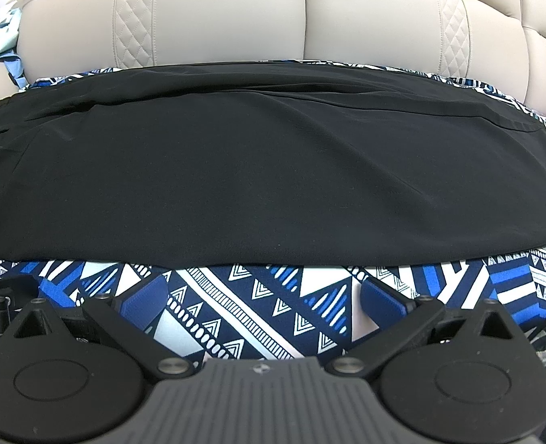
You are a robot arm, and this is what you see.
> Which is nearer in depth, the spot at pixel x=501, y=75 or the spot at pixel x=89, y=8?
The spot at pixel x=89, y=8.
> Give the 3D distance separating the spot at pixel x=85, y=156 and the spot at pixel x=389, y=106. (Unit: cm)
About 29.1 cm, straight-line.
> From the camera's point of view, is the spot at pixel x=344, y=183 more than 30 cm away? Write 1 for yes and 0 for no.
0
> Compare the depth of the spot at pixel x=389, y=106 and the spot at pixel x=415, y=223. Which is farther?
That would be the spot at pixel x=389, y=106.
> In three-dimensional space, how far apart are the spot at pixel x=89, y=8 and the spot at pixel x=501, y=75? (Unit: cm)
That's roughly 92.1 cm.
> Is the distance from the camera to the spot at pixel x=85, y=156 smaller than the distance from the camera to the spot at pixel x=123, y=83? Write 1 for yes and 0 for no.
1
